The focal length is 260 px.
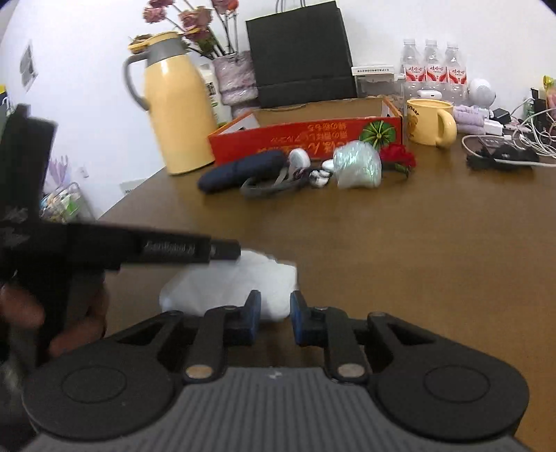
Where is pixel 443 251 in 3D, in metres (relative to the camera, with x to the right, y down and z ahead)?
(0.147, 0.016, 0.196)

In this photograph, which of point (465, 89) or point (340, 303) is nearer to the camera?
point (340, 303)

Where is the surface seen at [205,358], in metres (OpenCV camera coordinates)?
(-0.019, 0.033, 0.060)

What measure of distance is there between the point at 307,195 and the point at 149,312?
22.4 cm

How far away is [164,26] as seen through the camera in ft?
2.038

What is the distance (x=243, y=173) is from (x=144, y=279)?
196mm

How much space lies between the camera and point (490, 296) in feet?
0.476

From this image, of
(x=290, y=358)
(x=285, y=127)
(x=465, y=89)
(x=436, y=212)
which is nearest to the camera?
(x=290, y=358)

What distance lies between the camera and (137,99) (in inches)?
15.90

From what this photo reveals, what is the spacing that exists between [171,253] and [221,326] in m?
0.058

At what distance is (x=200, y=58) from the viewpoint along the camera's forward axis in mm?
590

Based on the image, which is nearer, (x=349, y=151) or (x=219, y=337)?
(x=219, y=337)

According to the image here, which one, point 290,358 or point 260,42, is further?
point 260,42

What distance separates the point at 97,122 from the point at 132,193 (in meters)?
0.931

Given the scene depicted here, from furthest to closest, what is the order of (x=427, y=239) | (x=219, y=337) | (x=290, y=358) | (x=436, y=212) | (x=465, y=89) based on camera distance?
(x=465, y=89)
(x=436, y=212)
(x=427, y=239)
(x=290, y=358)
(x=219, y=337)

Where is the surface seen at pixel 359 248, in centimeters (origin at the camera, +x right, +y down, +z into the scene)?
(7.3, 1.3, 22.5)

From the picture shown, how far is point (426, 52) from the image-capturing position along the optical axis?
0.453 m

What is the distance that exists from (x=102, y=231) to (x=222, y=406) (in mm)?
85

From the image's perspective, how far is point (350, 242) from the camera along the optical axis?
9.17 inches

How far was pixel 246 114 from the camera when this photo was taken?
1.851 feet

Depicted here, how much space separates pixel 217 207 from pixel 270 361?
0.240 meters

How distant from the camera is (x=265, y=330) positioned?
176 millimetres

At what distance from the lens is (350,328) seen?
78 mm
